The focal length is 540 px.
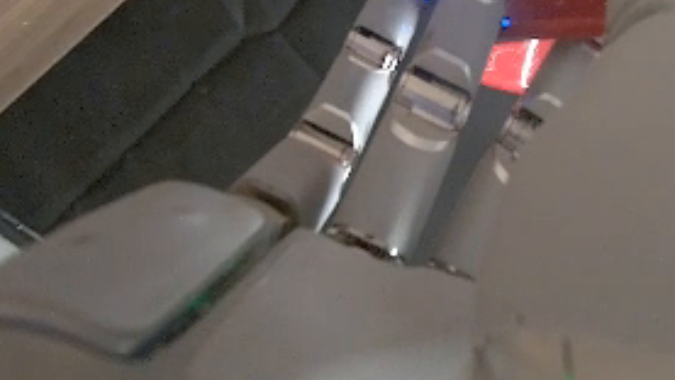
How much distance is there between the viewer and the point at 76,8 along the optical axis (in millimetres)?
492

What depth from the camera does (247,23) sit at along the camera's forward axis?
1.940 ft

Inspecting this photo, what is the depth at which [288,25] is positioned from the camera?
585 mm

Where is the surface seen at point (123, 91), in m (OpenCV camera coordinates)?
(-0.210, -0.099, 0.649)

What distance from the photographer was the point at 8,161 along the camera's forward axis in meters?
0.70

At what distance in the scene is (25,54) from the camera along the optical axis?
516mm

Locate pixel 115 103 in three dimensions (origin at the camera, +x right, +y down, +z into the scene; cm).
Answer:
(-21.9, -8.8, 65.5)

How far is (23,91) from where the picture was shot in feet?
2.17

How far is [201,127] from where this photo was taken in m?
0.65

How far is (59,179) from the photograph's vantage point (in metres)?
0.71

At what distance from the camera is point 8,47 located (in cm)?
46.7
